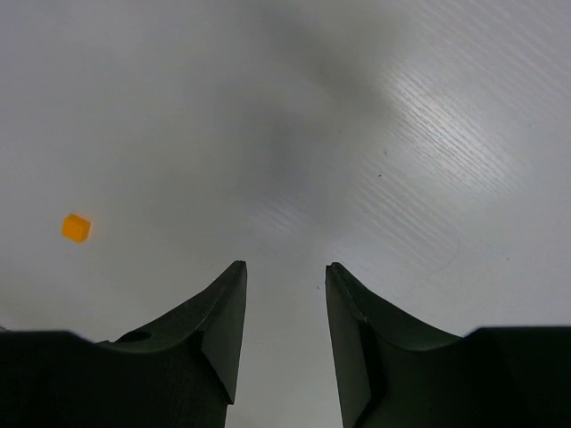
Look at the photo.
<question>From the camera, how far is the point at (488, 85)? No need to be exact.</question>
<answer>In camera coordinates, the point at (488, 85) has a depth of 19cm.</answer>
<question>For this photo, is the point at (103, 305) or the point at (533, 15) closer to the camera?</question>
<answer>In the depth comparison of the point at (103, 305) and the point at (533, 15), the closer one is the point at (533, 15).</answer>
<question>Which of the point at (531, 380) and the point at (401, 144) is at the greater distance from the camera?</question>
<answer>In this photo, of the point at (531, 380) and the point at (401, 144), the more distant one is the point at (401, 144).</answer>
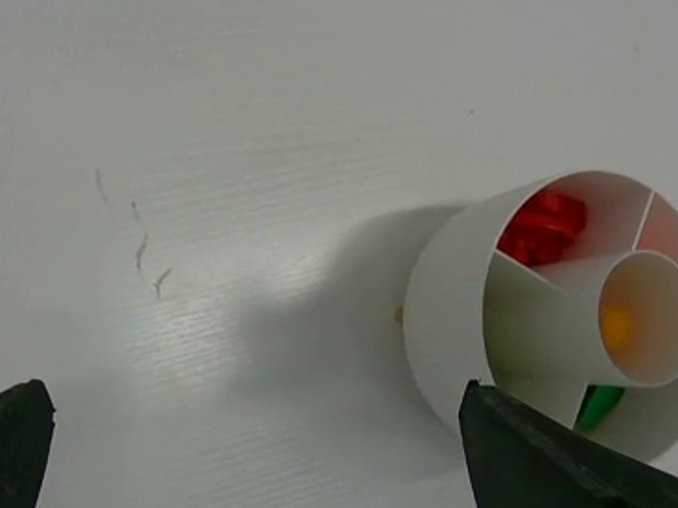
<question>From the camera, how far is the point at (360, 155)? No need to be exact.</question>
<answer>In camera coordinates, the point at (360, 155) has a depth of 42cm.</answer>
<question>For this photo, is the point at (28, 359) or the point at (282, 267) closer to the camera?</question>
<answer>In the depth comparison of the point at (28, 359) and the point at (282, 267), the closer one is the point at (28, 359).</answer>
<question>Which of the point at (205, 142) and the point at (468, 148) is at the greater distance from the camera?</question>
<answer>In this photo, of the point at (205, 142) and the point at (468, 148), the more distant one is the point at (468, 148).</answer>
